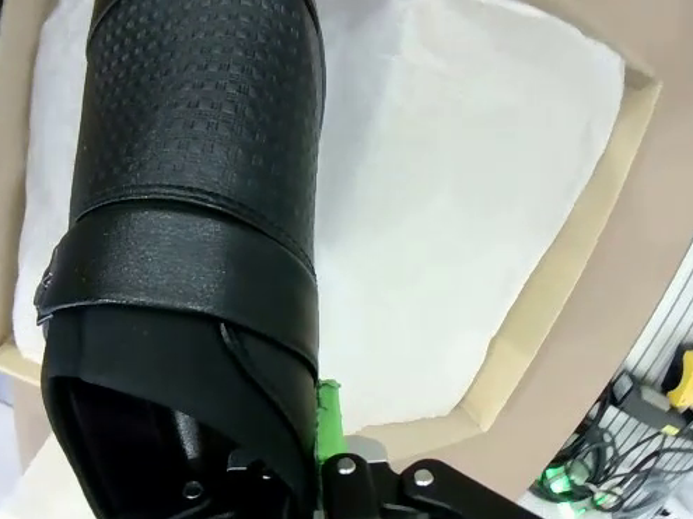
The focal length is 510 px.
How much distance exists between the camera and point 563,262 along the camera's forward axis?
382 millimetres

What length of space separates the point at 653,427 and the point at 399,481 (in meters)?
0.739

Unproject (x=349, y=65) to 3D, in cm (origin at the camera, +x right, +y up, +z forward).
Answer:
(0.2, 9.3, 23.0)

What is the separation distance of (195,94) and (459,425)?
0.417 m

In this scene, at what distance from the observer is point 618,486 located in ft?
2.251

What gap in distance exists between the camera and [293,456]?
96 mm

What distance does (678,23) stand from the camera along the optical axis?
32.4 cm

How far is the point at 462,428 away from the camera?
17.48 inches

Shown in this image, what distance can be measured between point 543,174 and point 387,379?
18.9 cm

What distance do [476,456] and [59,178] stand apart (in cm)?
47.4

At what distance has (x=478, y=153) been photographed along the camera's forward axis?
291 mm

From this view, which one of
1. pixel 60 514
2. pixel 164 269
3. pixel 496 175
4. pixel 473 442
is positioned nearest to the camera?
pixel 164 269

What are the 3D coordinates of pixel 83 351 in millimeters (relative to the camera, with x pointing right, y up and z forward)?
(-48, -17, 84)

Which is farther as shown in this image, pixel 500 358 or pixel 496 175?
pixel 500 358

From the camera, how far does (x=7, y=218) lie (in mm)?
281

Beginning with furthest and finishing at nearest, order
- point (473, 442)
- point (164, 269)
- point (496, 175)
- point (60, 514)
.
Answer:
1. point (473, 442)
2. point (60, 514)
3. point (496, 175)
4. point (164, 269)

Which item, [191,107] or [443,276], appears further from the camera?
[443,276]

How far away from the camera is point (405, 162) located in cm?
26.2

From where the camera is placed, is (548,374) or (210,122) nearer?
(210,122)

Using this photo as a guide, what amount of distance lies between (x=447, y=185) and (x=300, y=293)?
0.201 m

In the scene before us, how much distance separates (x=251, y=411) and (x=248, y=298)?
2.2cm

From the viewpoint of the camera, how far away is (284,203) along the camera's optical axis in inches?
4.36

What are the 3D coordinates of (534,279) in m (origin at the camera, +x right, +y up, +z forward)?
(0.157, -0.017, 0.406)
